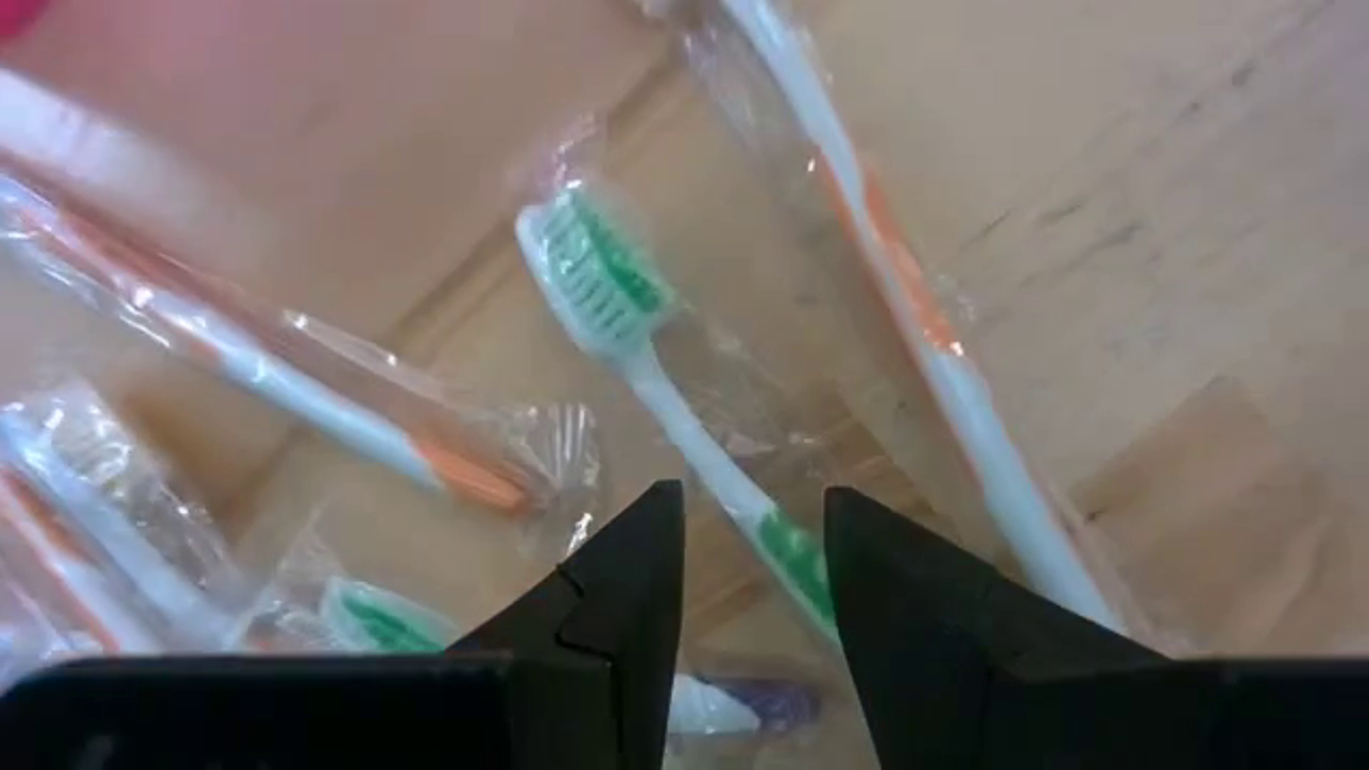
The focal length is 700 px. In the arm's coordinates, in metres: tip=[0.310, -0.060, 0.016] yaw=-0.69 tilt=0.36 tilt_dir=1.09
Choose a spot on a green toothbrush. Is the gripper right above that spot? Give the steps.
Green toothbrush: at (683, 435)
Spot straight below the gripper: (754, 501)
Error right in the picture: about -0.012 m
Error up in the picture: about 0.012 m
Picture right, in the arm's axes = (cos(yaw), sin(yaw)) = (cos(-0.69), sin(-0.69)) = (0.771, -0.637)
Picture up, in the arm's axes = (-sin(yaw), cos(yaw)) = (0.637, 0.771)
Move = error right * picture right + error up * picture up = -0.012 * (0.771, -0.637) + 0.012 * (0.637, 0.771) = (-0.002, 0.017) m
Goal = tip + move = (0.310, -0.060) + (-0.002, 0.017) = (0.308, -0.043) m
Length of the move = sqrt((-0.002)^2 + 0.017^2) = 0.017 m
Lined up (within 0.02 m)? 0.017 < 0.02, so yes
